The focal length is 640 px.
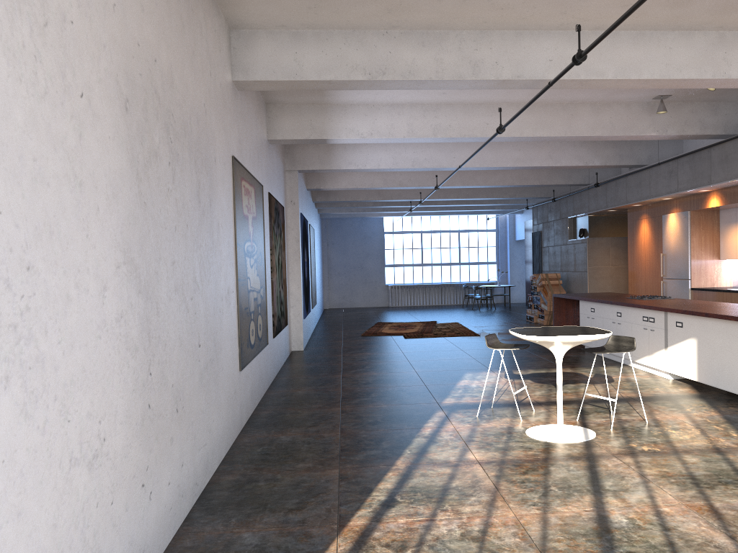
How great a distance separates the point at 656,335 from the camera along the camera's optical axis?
8562 mm

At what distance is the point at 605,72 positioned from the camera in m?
6.65

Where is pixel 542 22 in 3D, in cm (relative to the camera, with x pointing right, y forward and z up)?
(146, 637, 268)

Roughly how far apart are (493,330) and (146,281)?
12.2m

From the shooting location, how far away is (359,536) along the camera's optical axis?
3.73 meters

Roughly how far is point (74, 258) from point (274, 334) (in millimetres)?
6997

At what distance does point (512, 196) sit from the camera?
18.3m

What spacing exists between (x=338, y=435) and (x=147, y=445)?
281 cm

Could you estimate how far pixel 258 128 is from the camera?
8.27 m

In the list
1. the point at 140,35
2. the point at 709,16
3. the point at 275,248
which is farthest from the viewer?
the point at 275,248

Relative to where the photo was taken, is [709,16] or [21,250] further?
[709,16]

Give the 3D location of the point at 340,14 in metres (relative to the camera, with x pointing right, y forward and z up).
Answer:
(-0.53, 6.03, 2.61)

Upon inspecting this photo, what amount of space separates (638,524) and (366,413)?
11.6ft

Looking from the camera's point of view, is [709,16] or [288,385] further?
[288,385]

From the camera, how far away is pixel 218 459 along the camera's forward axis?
203 inches

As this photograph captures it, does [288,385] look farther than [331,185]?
No

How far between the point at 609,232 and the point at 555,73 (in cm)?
948

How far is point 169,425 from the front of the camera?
3784 mm

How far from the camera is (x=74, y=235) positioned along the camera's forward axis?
2523mm

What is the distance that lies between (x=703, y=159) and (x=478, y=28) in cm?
555

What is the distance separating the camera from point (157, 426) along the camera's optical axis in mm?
3541

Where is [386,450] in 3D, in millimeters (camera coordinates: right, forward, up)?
(-80, 5463, -1370)

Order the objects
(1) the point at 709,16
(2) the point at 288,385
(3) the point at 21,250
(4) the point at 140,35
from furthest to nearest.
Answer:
(2) the point at 288,385 > (1) the point at 709,16 > (4) the point at 140,35 > (3) the point at 21,250
